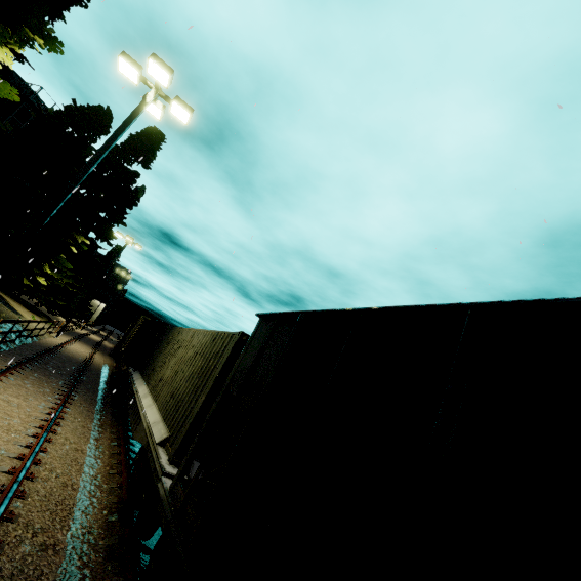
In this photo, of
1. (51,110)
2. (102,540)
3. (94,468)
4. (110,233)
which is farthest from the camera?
(110,233)

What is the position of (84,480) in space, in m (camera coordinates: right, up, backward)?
(-4.64, -4.19, -7.25)

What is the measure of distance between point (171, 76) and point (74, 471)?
10.5 meters

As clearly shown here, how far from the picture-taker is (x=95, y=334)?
2073 inches

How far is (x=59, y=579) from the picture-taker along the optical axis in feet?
14.6

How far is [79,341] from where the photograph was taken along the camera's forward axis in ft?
102

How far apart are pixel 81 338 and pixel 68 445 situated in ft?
103

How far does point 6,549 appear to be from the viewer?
169 inches

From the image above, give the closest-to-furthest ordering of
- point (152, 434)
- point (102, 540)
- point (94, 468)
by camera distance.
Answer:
point (102, 540), point (152, 434), point (94, 468)

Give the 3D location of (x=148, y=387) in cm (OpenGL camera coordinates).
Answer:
(-507, -337, -1135)

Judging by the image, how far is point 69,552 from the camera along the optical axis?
4977 millimetres

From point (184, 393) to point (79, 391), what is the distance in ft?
29.5

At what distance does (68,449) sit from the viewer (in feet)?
26.6

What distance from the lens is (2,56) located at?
7206 millimetres

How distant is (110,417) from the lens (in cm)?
1250

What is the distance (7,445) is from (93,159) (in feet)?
23.8

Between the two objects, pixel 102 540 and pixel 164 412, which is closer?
pixel 102 540

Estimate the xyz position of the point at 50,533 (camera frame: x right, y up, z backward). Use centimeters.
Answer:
(-379, -378, -511)

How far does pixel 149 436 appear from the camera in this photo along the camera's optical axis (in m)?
7.18

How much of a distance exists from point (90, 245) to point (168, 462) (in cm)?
3511

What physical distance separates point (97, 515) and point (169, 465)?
194cm

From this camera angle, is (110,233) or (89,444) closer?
(89,444)

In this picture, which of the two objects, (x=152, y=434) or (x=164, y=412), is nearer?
(x=152, y=434)
